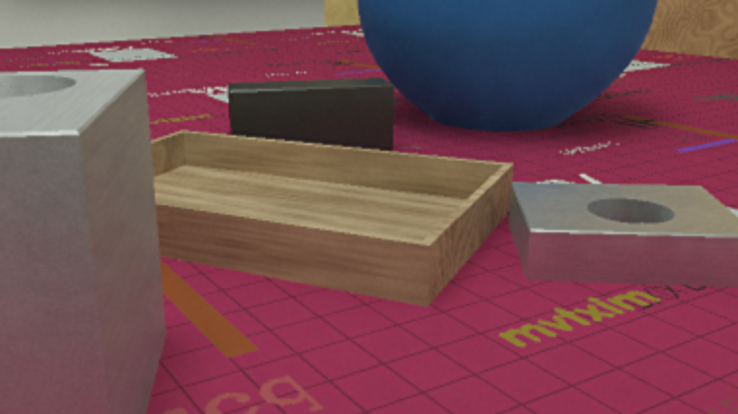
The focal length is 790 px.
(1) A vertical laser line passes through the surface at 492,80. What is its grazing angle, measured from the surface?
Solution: Approximately 33°.
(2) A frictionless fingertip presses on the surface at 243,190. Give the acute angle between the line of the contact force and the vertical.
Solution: Approximately 0°.
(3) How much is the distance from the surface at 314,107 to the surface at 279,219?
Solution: Approximately 15.3 centimetres.
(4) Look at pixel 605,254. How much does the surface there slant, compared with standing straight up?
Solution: Approximately 0°.
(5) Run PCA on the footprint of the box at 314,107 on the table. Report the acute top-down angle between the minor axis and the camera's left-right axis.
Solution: Approximately 78°.
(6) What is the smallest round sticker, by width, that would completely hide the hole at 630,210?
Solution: Approximately 2.6 centimetres.
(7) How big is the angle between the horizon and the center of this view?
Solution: Approximately 18°.
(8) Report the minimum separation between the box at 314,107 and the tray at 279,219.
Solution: Approximately 2.5 centimetres.
